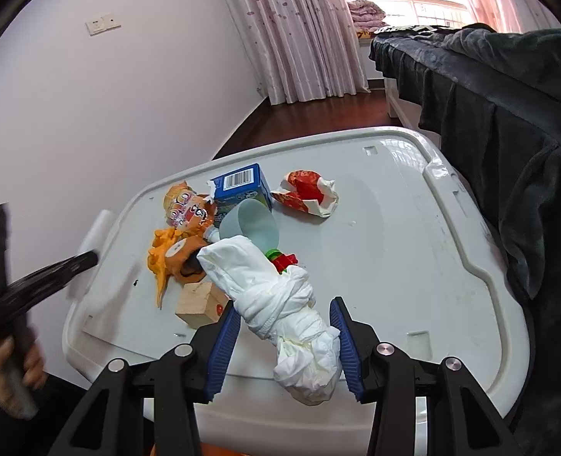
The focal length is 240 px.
Need the farther of the orange toy dinosaur at (160, 250) and the foam strip at (99, 227) from the camera.
A) the foam strip
B) the orange toy dinosaur
-> B
distance camera the red-and-white wrapper at (308, 191)
A) 51.5 cm
B) 27.4 cm
C) 96.9 cm
-> B
i need the depth for the crumpled white wad at (245, 262)
A) 17.1 cm
B) 10.7 cm
-> B
Could you tell me how far apart the wooden block at (199, 302) and the red-and-white wrapper at (308, 191) really are?
A) 27.1 cm
B) 17.1 cm
-> B
For point (140, 97) and the pale blue cup at (253, 225), how much farther from the camera is the first?
A) 47.2 cm
B) 23.4 cm
-> A
Estimate the camera's range to the orange snack packet at (185, 208).
A) 31.1 cm
B) 10.8 cm
C) 6.4 cm
D) 18.3 cm
-> A
